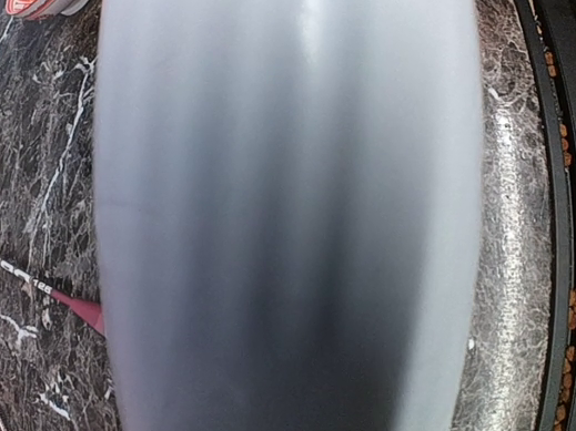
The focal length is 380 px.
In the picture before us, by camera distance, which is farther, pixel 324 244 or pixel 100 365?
pixel 100 365

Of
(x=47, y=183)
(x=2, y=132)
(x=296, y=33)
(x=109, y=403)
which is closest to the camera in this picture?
(x=296, y=33)

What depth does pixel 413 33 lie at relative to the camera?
0.044m

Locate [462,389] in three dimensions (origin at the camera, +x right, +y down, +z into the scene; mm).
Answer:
(86, 84, 159)

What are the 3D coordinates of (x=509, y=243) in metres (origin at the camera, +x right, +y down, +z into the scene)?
(0.110, 0.013, 0.166)

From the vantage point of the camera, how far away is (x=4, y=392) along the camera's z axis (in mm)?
249

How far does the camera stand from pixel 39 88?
1.005ft

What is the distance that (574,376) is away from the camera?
144mm

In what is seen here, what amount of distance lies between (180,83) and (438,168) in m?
0.035

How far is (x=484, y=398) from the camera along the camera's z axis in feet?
0.508

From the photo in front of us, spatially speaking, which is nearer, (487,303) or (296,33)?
(296,33)

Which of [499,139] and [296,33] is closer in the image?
[296,33]

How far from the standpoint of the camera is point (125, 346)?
51 mm

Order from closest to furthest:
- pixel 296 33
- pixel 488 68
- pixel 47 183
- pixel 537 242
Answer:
pixel 296 33, pixel 537 242, pixel 488 68, pixel 47 183

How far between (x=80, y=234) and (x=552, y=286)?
0.976 ft

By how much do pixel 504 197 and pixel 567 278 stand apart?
0.054 m

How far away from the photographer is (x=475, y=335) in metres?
0.163

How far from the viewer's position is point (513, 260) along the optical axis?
16.4cm

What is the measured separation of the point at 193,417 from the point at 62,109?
1.056ft

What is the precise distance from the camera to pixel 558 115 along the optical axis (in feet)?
0.562

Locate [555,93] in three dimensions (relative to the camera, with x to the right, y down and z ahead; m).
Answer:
(0.154, -0.071, 0.174)

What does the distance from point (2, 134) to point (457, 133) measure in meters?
0.423

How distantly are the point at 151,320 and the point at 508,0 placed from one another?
0.260 metres
